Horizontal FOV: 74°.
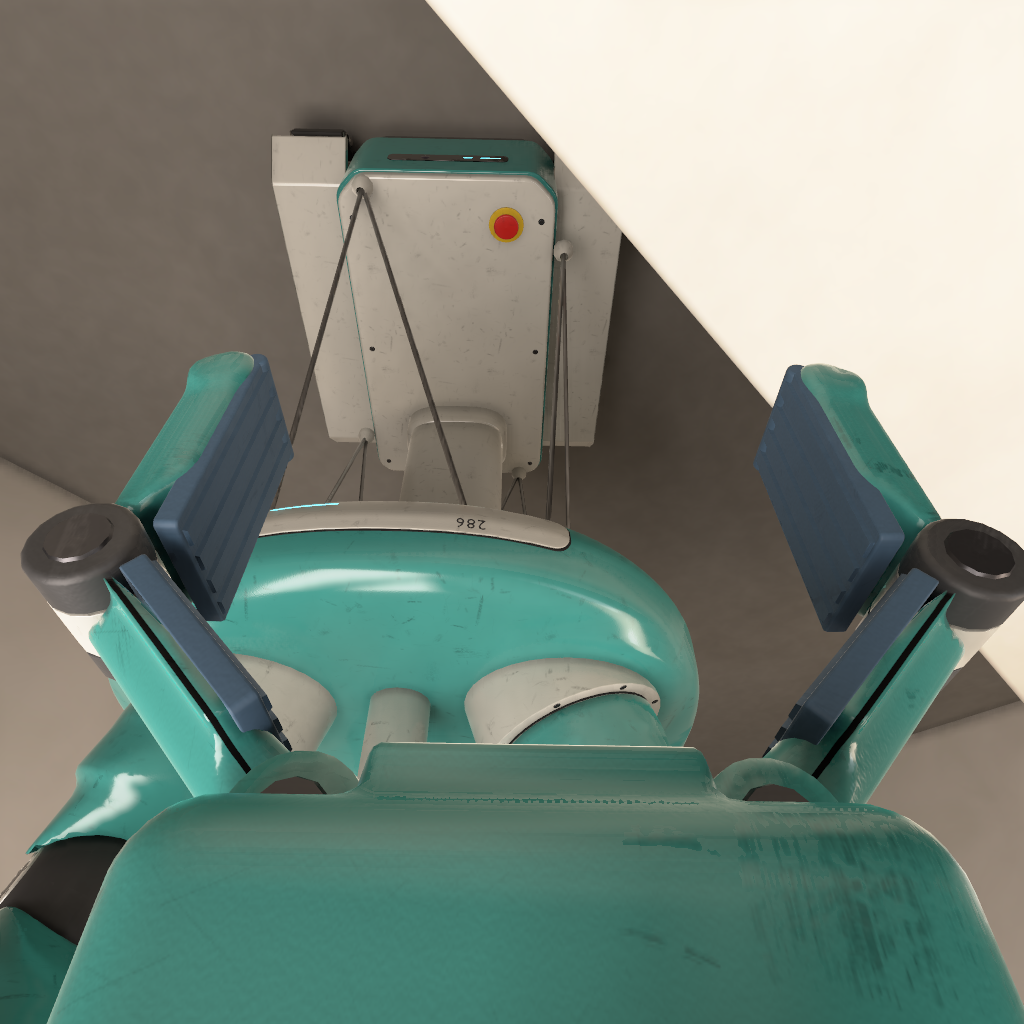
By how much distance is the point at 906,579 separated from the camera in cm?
9.0

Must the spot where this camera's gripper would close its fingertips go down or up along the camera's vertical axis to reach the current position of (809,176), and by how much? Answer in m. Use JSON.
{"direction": "up", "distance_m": 0.180}

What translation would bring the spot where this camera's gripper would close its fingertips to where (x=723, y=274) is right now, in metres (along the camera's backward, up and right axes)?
(-0.313, 0.137, 0.137)

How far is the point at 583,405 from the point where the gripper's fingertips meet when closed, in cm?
110.6

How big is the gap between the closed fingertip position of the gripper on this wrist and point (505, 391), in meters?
1.004

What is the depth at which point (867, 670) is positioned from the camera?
3.16 inches

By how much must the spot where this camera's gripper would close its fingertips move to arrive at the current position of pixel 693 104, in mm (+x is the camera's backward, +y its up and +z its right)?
(-242, 207, 98)

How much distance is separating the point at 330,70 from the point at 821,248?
861mm

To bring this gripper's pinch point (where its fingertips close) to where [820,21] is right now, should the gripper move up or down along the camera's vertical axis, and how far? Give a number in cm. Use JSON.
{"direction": "up", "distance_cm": 23.3}

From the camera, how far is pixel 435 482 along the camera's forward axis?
1.022 meters

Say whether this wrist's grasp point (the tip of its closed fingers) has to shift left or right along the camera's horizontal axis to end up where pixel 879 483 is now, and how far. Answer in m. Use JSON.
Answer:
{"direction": "right", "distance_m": 0.053}

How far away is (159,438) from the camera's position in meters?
0.108

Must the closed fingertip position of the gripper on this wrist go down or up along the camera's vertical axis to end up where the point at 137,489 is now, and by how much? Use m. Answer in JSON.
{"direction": "down", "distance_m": 0.017}

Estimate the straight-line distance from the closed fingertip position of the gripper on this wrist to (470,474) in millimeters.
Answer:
905

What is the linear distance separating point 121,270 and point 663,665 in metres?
1.192

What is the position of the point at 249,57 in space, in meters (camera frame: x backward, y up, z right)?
(-0.974, 0.655, -0.378)

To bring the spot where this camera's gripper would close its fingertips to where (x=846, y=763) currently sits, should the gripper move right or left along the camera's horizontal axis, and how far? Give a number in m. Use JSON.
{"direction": "right", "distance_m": 0.036}

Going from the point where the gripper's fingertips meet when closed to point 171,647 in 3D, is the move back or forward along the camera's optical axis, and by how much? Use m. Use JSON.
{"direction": "back", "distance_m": 0.054}

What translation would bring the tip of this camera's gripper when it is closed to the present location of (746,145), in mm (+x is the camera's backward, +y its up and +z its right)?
(-257, 192, 133)

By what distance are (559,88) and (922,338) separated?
307mm
